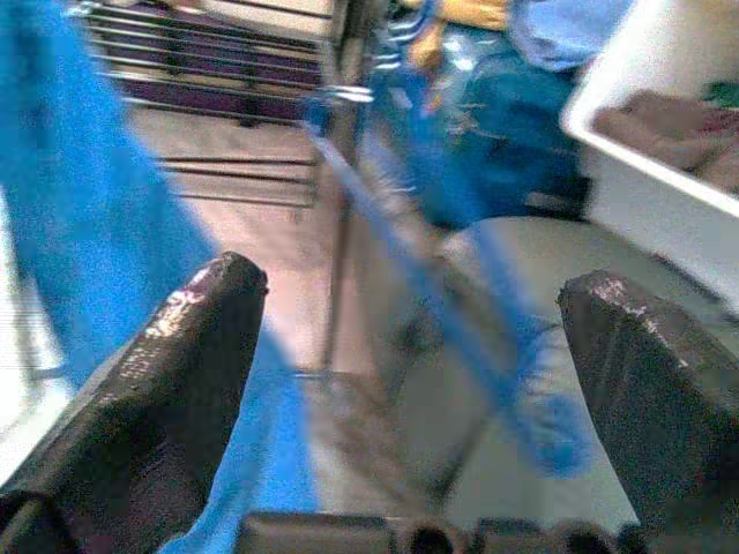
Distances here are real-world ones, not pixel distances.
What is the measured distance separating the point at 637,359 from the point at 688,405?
0.012m

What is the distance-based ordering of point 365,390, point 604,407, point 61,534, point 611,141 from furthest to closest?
point 365,390, point 611,141, point 604,407, point 61,534

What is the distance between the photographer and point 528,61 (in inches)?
24.00

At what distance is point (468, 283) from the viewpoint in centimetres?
51.6

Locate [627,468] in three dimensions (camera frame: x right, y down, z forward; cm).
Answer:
(4.3, 3.3, 7.9)

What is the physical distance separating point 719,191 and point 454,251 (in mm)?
263

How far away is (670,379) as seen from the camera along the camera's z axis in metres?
0.067

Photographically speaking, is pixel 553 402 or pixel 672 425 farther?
pixel 553 402

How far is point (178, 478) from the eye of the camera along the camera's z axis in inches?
2.65

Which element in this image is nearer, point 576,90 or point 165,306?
point 165,306

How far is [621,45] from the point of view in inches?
20.53

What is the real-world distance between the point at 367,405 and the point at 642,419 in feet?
3.097

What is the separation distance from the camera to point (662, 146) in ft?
1.617

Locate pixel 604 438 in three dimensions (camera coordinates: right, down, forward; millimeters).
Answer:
(43, 30, 86)

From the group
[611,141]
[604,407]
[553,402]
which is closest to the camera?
[604,407]

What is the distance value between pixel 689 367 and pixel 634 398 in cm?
1.4

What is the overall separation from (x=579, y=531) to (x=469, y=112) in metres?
0.617

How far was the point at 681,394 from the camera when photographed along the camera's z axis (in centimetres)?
6.4

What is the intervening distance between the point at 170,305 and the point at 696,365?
77 millimetres

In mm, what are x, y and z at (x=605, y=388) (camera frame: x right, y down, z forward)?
(42, 21, 85)

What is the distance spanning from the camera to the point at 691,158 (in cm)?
48.7

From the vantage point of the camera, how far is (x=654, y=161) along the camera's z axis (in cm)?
49.4
